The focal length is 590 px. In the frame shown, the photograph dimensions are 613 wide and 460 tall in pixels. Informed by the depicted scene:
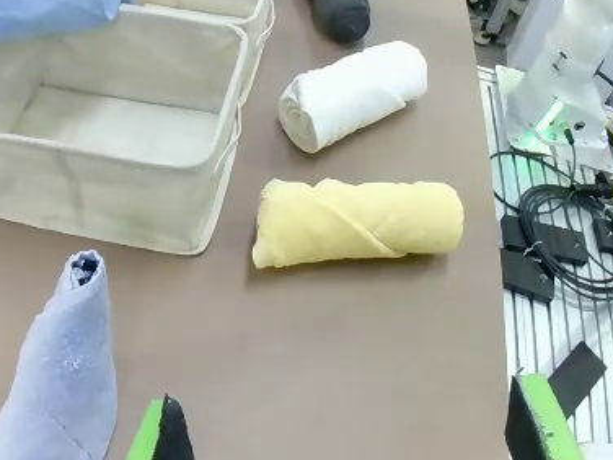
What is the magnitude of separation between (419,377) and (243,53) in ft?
1.24

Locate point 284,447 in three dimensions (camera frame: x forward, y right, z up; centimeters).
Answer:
(50.5, -1.9, -19.5)

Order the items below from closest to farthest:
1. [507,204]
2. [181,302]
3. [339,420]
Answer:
[339,420] < [181,302] < [507,204]

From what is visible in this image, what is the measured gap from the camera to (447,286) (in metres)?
0.64

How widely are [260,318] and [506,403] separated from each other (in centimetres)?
26.8

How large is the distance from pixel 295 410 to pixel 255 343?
0.08 meters

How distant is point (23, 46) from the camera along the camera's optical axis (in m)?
0.63

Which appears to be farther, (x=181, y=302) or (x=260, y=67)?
(x=260, y=67)

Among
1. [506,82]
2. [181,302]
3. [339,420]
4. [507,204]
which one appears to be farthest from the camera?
[506,82]

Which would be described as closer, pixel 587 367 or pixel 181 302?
pixel 181 302

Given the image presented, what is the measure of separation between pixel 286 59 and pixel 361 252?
1.165 feet

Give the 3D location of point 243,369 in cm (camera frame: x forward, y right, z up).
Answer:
(54.2, -5.8, -13.1)

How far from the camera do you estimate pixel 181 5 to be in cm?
84.2

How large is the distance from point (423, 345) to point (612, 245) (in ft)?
1.72

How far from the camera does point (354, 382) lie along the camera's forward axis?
1.819 feet

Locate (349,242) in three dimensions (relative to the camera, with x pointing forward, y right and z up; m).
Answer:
(0.587, 0.043, -0.012)

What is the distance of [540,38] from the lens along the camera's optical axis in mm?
2240

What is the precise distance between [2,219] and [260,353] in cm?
31.4

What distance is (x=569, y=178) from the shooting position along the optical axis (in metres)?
1.00

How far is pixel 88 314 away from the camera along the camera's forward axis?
1.349 feet

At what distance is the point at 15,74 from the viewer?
0.63 meters

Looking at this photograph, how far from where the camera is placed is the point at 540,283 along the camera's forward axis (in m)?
0.84

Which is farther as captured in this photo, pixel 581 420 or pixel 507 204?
pixel 507 204
